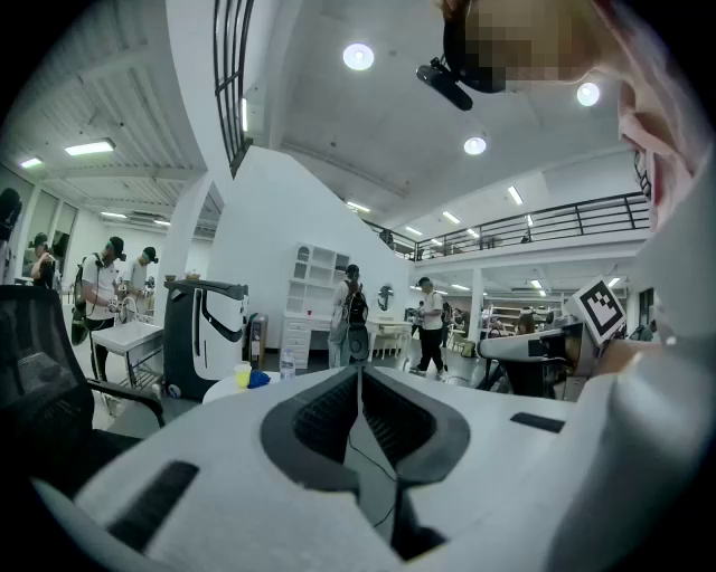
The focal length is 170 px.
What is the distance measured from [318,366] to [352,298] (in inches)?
46.91

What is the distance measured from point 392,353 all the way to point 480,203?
21.736ft

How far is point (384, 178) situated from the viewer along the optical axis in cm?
606.2

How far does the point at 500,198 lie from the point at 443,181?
7.653 ft

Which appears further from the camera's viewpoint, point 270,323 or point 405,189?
point 405,189

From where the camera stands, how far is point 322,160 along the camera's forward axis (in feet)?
17.399

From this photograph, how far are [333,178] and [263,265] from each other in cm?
563.1

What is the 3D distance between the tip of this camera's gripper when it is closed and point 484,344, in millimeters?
161

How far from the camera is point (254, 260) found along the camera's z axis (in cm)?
239.1

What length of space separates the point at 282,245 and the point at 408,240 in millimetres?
5294

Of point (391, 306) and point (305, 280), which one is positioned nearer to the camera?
point (305, 280)

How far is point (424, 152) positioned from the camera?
4.444 meters

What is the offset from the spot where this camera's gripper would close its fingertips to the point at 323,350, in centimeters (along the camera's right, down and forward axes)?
(-63.6, 116.4, 284.3)

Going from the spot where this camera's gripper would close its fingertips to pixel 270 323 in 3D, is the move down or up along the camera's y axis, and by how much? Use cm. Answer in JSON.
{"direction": "down", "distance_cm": 57.3}

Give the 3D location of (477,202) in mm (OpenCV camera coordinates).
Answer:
(4745, -3263, 5514)

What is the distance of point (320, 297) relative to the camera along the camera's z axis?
9.281 feet

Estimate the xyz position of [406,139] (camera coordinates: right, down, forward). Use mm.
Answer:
(1492, -4472, 4115)

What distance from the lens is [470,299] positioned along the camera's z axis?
6.568 m

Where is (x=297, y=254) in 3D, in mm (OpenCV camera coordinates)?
(-954, -475, 2533)

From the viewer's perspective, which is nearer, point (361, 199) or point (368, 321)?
point (368, 321)

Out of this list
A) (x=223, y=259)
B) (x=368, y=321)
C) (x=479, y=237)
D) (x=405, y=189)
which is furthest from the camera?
(x=405, y=189)

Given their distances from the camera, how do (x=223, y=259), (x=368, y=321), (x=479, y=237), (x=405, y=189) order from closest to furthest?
(x=223, y=259) → (x=368, y=321) → (x=479, y=237) → (x=405, y=189)

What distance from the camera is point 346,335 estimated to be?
2225 millimetres

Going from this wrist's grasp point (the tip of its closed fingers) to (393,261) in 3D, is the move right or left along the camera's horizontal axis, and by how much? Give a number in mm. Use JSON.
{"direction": "right", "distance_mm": 772}

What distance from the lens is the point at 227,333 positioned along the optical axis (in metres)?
1.190

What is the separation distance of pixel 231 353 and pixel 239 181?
2756 millimetres

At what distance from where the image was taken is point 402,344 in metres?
3.661
